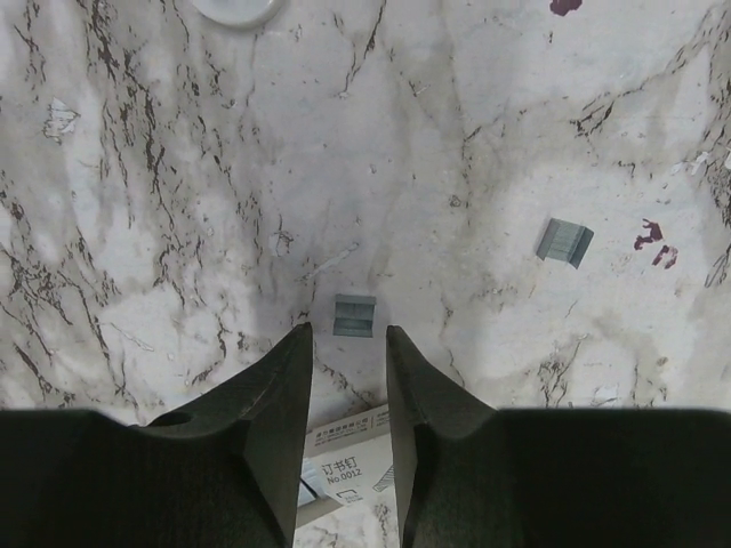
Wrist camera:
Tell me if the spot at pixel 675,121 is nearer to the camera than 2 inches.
no
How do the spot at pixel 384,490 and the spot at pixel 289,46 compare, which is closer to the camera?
the spot at pixel 289,46
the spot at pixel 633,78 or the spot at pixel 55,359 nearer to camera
the spot at pixel 633,78
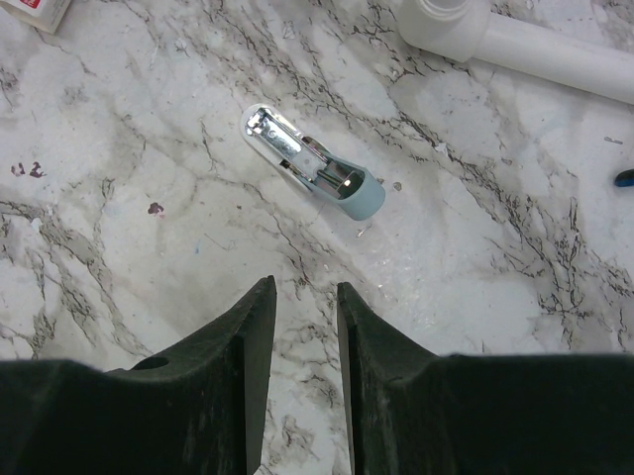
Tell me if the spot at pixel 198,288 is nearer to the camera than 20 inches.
yes
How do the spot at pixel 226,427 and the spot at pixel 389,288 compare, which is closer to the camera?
the spot at pixel 226,427
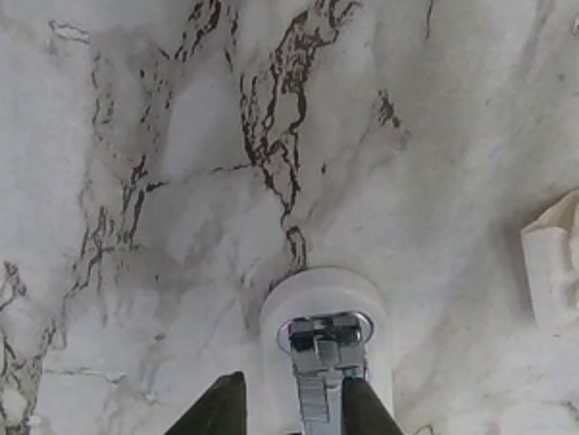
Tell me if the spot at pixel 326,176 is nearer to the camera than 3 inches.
no
